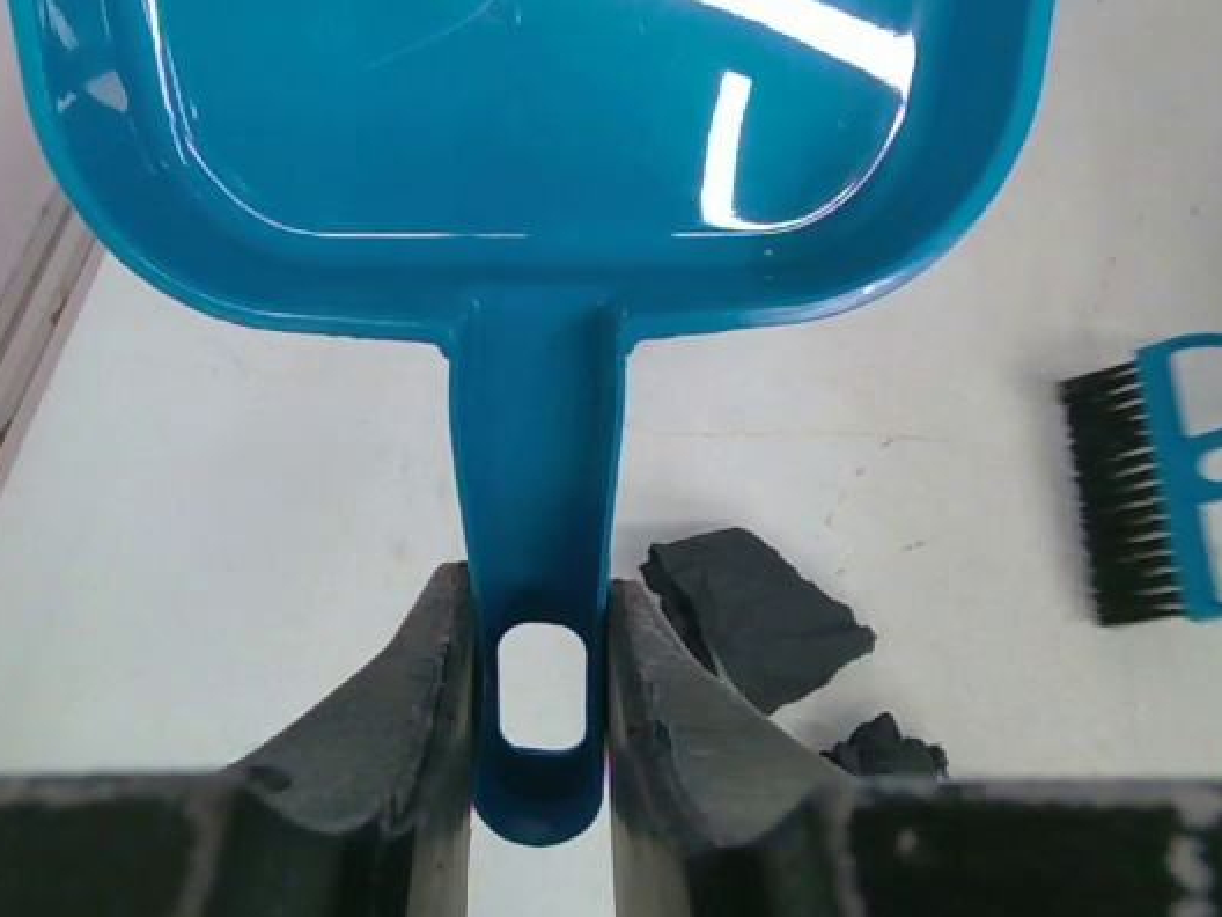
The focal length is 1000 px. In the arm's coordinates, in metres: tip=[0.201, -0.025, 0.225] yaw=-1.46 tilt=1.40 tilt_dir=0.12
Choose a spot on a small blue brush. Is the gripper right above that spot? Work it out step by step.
Small blue brush: pixel (1200, 480)
Spot straight below the gripper: (554, 601)
Offset right in the image ≈ 0.223 m
Offset up in the image ≈ 0.115 m
Image right, in the arm's axes = (cos(yaw), sin(yaw)) = (cos(-1.46), sin(-1.46)) = (0.111, -0.994)
Image up, in the arm's axes = (-sin(yaw), cos(yaw)) = (0.994, 0.111)
Move = offset right * image right + offset up * image up = 0.223 * (0.111, -0.994) + 0.115 * (0.994, 0.111) = (0.139, -0.209) m
New position = tip + move = (0.201, -0.025) + (0.139, -0.209) = (0.340, -0.234) m
Distance to move = sqrt(0.139^2 + (-0.209)^2) = 0.251 m
Lined up (within 0.02 m)? 0.251 >= 0.02, so no
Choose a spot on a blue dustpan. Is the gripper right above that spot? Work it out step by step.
Blue dustpan: pixel (528, 86)
Spot straight below the gripper: (554, 601)
Offset right in the image ≈ -0.003 m
Offset up in the image ≈ 0.048 m
Image right, in the arm's axes = (cos(yaw), sin(yaw)) = (cos(-1.46), sin(-1.46)) = (0.111, -0.994)
Image up, in the arm's axes = (-sin(yaw), cos(yaw)) = (0.994, 0.111)
Move = offset right * image right + offset up * image up = -0.003 * (0.111, -0.994) + 0.048 * (0.994, 0.111) = (0.047, 0.008) m
New position = tip + move = (0.201, -0.025) + (0.047, 0.008) = (0.248, -0.017) m
Distance to move = sqrt(0.047^2 + 0.008^2) = 0.048 m
Lined up (within 0.02 m)? 0.048 >= 0.02, so no
